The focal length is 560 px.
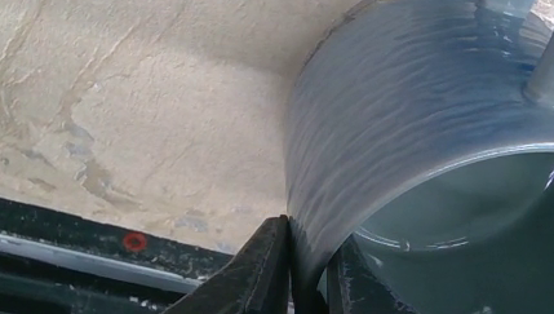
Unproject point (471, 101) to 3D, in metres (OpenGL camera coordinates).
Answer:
(0.039, 0.011, -0.109)

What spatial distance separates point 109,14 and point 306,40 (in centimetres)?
6.2

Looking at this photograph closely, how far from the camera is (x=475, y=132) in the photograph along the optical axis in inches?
3.99

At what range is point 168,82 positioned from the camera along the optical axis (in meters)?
0.190

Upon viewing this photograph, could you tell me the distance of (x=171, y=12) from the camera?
0.177m

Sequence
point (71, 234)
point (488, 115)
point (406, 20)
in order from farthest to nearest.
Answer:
point (71, 234) → point (406, 20) → point (488, 115)

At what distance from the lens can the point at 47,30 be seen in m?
0.179

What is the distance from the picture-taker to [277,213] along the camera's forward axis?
0.225 metres

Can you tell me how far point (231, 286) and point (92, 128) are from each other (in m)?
0.120

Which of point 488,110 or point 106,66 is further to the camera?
point 106,66

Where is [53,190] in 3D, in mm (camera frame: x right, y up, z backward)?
(-81, -12, -214)

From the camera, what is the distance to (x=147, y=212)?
0.222m

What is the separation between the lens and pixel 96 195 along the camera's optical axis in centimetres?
21.6

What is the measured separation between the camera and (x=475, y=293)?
16.5cm

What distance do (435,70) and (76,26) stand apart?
11.5 cm

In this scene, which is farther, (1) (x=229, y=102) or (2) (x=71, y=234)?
(2) (x=71, y=234)

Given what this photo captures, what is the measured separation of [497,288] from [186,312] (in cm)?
11.1

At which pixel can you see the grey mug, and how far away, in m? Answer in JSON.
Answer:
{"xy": [429, 124], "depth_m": 0.108}
